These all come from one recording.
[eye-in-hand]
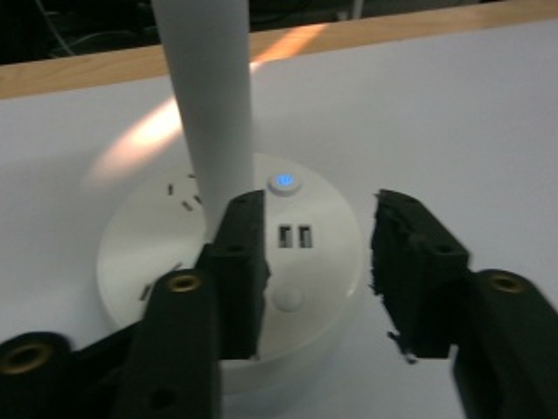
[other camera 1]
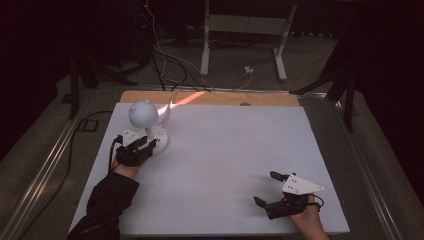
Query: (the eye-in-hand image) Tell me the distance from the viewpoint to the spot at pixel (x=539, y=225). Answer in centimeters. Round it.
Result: 21 cm
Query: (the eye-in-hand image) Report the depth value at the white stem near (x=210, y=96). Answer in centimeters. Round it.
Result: 11 cm
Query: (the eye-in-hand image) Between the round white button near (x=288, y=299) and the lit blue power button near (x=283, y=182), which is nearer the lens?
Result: the round white button
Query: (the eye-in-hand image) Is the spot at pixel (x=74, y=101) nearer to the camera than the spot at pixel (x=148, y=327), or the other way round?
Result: the spot at pixel (x=148, y=327)
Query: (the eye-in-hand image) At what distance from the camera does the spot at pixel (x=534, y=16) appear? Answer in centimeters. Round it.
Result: 43 cm
